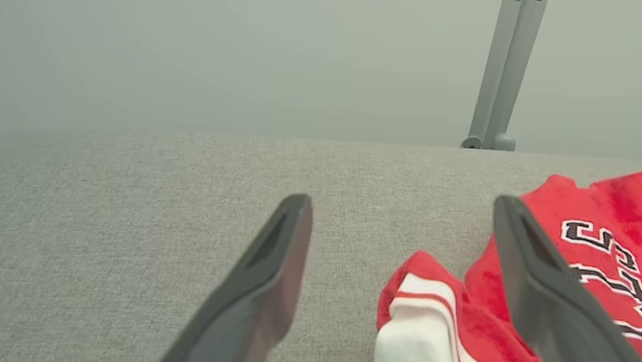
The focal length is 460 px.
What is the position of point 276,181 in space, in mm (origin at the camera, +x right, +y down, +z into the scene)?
(-32, 1, 343)

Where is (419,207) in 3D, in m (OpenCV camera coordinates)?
(0.071, 0.019, 0.324)

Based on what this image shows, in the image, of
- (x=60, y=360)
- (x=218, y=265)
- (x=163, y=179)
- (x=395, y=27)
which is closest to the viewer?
(x=60, y=360)

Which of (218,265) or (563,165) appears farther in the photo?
(563,165)

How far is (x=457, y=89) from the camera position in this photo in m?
0.628

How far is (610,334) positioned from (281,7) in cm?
56.8

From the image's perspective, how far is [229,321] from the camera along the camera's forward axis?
3.01 inches

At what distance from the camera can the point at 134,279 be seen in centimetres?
25.9

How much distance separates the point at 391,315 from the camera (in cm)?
17.3

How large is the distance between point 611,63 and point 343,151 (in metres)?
0.473

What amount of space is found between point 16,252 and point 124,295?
0.251 feet

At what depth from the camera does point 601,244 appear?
0.752 ft

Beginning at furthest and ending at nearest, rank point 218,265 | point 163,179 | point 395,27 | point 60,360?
1. point 395,27
2. point 163,179
3. point 218,265
4. point 60,360

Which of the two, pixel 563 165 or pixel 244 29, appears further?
pixel 244 29

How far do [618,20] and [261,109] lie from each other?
1.654ft

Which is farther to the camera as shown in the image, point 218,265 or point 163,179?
point 163,179

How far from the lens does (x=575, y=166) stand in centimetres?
39.7

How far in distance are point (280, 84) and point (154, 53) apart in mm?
158

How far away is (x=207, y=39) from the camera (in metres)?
0.600

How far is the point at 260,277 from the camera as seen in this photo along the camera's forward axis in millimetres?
84

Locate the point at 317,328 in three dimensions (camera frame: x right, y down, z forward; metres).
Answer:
(-0.001, 0.075, 0.232)

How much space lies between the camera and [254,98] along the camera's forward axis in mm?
642
